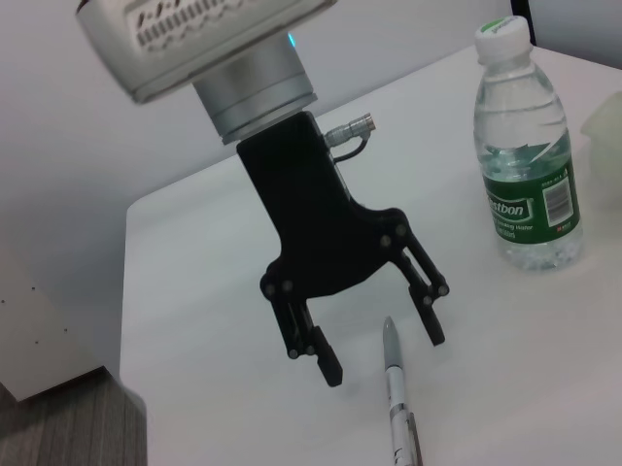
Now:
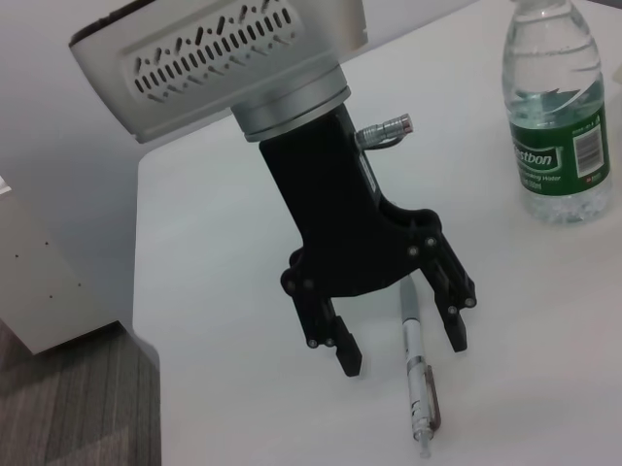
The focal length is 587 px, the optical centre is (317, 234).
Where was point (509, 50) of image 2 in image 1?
[479, 109]
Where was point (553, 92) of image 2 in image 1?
[522, 147]
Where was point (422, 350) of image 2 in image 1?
[404, 397]
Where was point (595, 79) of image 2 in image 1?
[562, 132]
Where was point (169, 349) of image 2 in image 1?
[156, 399]
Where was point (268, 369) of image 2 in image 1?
[254, 418]
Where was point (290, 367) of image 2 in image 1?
[275, 416]
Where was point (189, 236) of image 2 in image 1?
[176, 283]
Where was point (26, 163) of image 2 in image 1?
[15, 212]
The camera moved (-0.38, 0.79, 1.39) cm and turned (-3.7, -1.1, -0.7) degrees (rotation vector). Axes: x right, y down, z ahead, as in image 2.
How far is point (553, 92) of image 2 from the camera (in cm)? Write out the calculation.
In image 1: (522, 147)
Lens distortion: small
Without the rotation = (522, 147) rotated by (3.7, 1.1, 0.7) degrees = (539, 110)
Parallax in y = 110 - 92 = 18 px
Pixels from centre = 110 - 234 = -124 px
Depth = (focal length · move down - pixels from centre · move ahead) / parallax = (587 · 0.79 - (-124) · 1.39) / 18 = (463.73 - (-172.36)) / 18 = 636.09 / 18 = 35.3 cm
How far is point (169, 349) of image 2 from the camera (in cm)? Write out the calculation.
In image 1: (156, 399)
Lens distortion: small
Without the rotation = (156, 399) rotated by (3.7, 1.1, 0.7) degrees = (169, 356)
Parallax in y = 356 - 349 = 7 px, too small to triangulate
Estimated depth ≈ 46.6 cm
